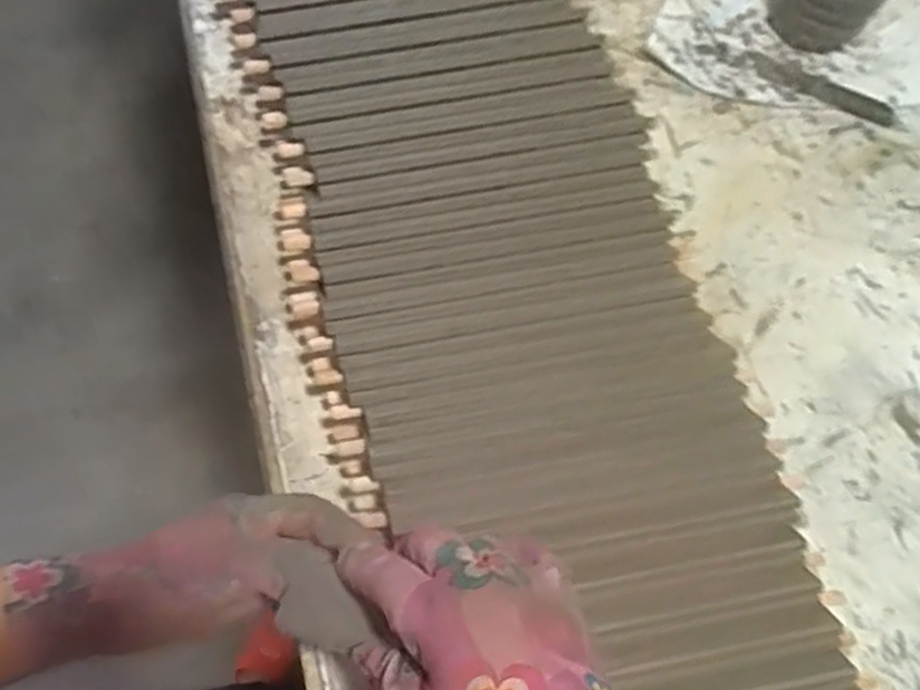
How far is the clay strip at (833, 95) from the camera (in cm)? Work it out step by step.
Endpoints: (749, 59), (899, 120)
Physical size ≈ 11.1 cm
Apparent size = √((899 - 749)² + (120 - 59)²) = 162 px
Focal length ≈ 780 px
Distance = focal length · physical size / apparent size = 780 · 11.1 / 162 = 53.4 cm
